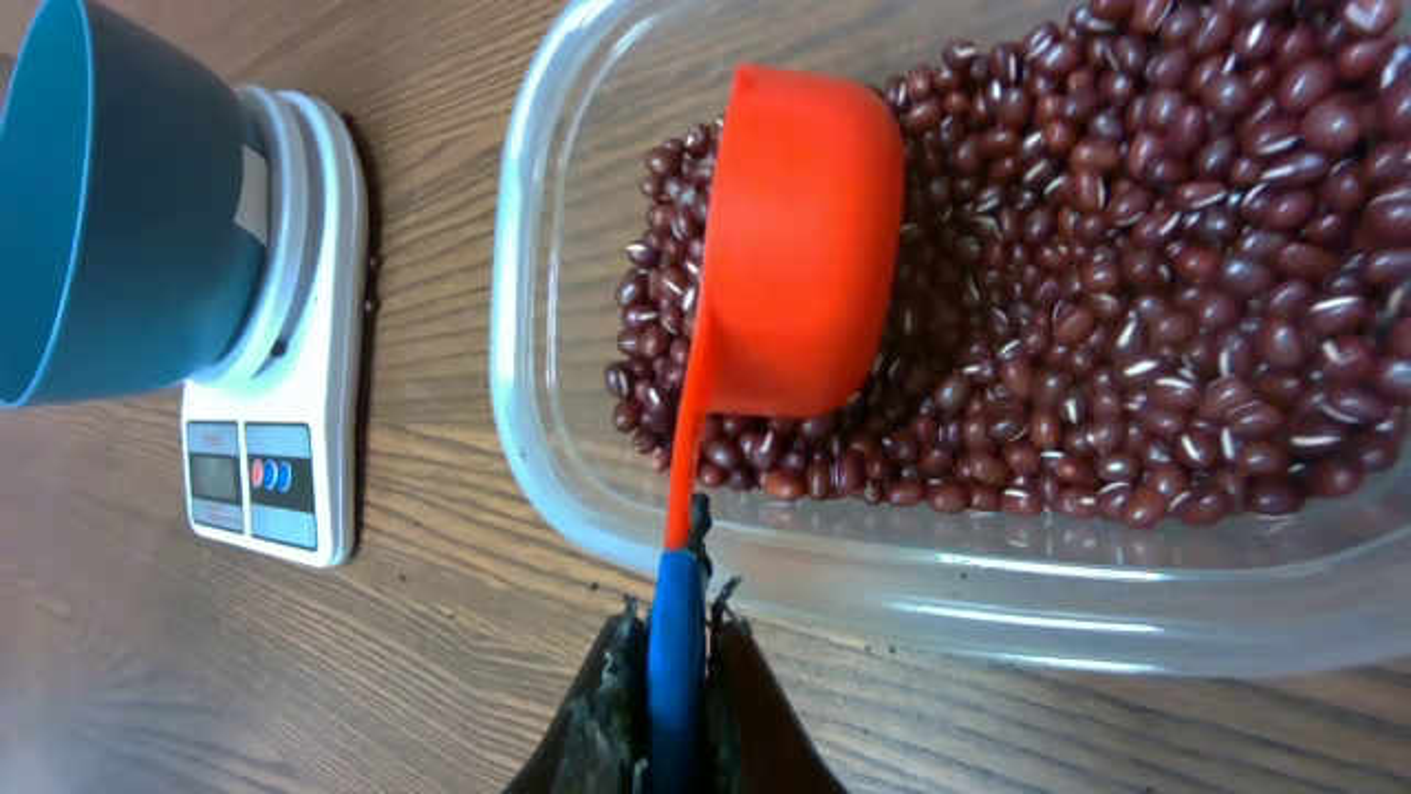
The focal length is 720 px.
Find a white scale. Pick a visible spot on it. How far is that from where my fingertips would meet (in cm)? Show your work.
Where the fingertips would meet: at (698, 657), depth ≈ 9.5 cm
White scale: at (272, 400), depth ≈ 32.2 cm
Forward = object depth − fingertip depth = 32.2 − 9.5 = 22.7 cm
Right of the fingertips ≈ -19.3 cm
Down from the fingertips ≈ -3.2 cm
Distance = √(forward² + right² + down²) = √(22.7² + (-19.3)² + (-3.2)²) = 30.0 cm
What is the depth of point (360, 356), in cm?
32.2
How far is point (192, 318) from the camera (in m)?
0.28
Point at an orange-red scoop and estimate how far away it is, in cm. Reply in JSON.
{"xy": [805, 190], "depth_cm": 11.0}
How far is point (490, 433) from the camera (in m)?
0.26
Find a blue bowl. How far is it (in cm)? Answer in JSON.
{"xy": [128, 144], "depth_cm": 24.3}
